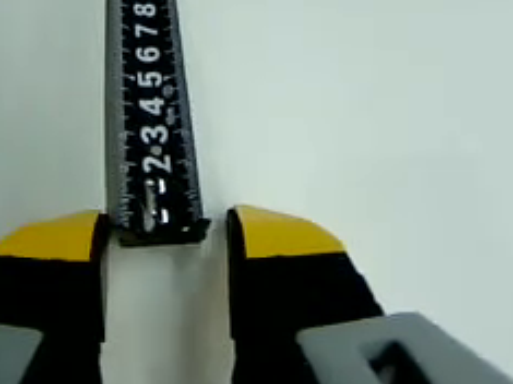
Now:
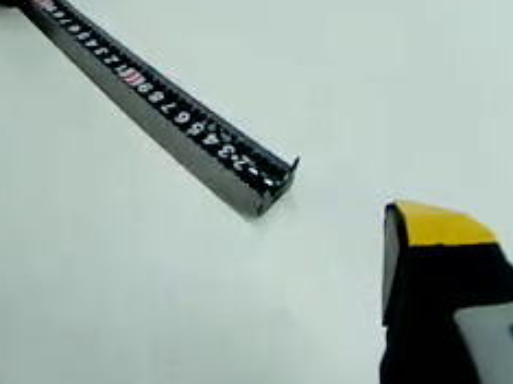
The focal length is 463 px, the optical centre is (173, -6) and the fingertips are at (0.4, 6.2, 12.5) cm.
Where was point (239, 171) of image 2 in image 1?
[144, 171]
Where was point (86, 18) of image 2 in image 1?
out of view
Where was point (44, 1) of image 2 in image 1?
out of view
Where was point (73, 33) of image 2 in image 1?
out of view
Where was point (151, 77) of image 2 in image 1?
out of view
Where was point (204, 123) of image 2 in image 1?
[163, 78]
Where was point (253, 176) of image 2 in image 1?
[154, 193]
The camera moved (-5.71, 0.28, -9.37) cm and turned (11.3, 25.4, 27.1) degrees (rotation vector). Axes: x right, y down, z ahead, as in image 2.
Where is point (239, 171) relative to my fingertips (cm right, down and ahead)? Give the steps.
Match in image 1: (144, 171)
Lens distortion: significant, but it mostly cancels in the depth
Without the rotation = (144, 171) rotated by (-11.3, -25.4, -27.1) degrees = (43, 353)
Shift in x = 43 − 239 = -196 px
Pixels from centre = 43 − 173 = -130 px
Depth = (focal length × move right − pixels from centre × move ahead) / shift = (463 × (-5.71) − (-130) × (-9.37)) / (-196) = (-2643.73 − 1218.1) / (-196) = -3861.83 / (-196) = 19.7 cm
Right of the camera ≈ 3.0 cm
Down from the camera ≈ 8.0 cm
Offset = (right, down, depth) − fingertips = (3.0, 8.0, 19.7) − (0.4, 6.2, 12.5) = (2.6, 1.8, 7.2) cm
Between the fingers? no
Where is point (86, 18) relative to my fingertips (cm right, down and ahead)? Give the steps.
Match in image 1: out of view, so can't triangulate
Depth ≈ 29.4 cm
Right of the camera = (x − centre x) × depth / focal length = (86 − 173) × 29.4 / 463 = -5.5 cm
Down from the camera = (y − centre y) × depth / focal length = (18 − (-6)) × 29.4 / 463 = 1.5 cm
Offset = (right, down, depth) − fingertips = (-5.5, 1.5, 29.4) − (0.4, 6.2, 12.5) = (-5.9, -4.7, 16.9) cm
Between the fingers? no
